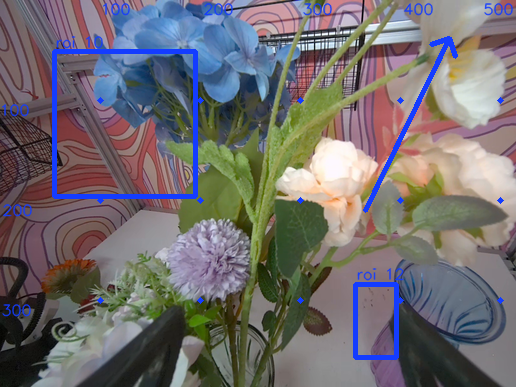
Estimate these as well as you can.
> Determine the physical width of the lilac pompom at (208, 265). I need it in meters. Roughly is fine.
0.06
